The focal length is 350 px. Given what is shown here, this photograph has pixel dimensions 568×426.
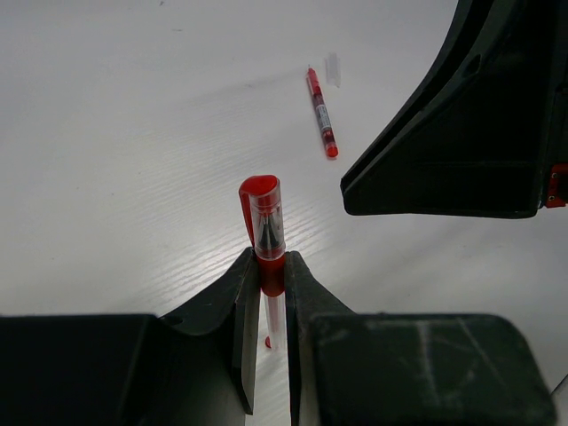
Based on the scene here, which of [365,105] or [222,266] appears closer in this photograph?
[222,266]

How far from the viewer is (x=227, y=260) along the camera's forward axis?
247 mm

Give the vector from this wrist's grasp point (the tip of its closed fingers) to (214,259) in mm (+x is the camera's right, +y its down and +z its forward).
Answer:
(-45, 13, 96)

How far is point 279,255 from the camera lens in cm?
12.1

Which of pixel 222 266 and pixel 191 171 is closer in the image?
pixel 222 266

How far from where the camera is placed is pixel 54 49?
31.9 centimetres

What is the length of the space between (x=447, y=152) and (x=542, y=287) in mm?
219

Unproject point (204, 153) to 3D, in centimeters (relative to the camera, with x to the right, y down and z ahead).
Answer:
(-6.9, -5.5, 29.1)

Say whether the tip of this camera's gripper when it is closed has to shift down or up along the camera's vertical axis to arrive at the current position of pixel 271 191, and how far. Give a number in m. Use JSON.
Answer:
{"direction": "up", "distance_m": 0.024}

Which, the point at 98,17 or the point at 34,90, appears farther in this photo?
the point at 98,17

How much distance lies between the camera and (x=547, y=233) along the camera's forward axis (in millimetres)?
320

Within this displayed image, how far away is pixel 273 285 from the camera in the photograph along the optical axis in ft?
0.428

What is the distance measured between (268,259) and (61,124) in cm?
25.2

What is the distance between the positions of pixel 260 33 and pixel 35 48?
0.222 m

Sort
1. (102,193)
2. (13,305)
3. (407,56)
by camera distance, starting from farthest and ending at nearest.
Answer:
(407,56) > (102,193) > (13,305)

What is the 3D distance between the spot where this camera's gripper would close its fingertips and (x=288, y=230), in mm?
120

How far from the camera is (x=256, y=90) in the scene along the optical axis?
34.2 cm

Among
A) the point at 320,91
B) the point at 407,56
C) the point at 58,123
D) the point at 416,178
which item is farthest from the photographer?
the point at 407,56

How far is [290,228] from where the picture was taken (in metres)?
0.270

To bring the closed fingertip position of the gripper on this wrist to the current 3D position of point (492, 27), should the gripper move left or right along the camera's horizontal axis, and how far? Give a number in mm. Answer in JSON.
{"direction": "right", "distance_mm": 80}

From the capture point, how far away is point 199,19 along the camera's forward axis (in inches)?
15.17

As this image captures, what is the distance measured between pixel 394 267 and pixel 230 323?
219 mm

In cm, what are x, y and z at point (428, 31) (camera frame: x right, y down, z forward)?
(19.4, -25.5, 47.1)

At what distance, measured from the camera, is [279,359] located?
21.9cm

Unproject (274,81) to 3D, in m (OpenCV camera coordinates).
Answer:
(-0.012, -0.140, 0.355)

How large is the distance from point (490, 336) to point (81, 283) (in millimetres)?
241

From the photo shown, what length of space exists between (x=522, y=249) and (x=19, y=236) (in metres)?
0.393
